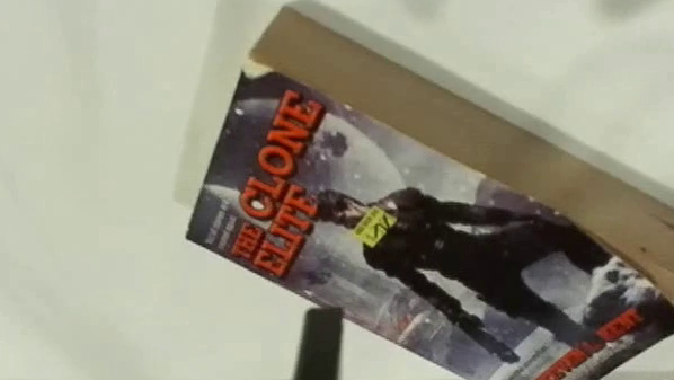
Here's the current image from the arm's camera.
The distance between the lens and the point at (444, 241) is 280 mm.
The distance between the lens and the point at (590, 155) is 289 mm.
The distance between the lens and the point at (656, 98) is 272 mm.
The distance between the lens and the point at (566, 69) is 275 mm.
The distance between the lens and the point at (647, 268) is 256 mm.
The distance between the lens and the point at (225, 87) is 316 mm.
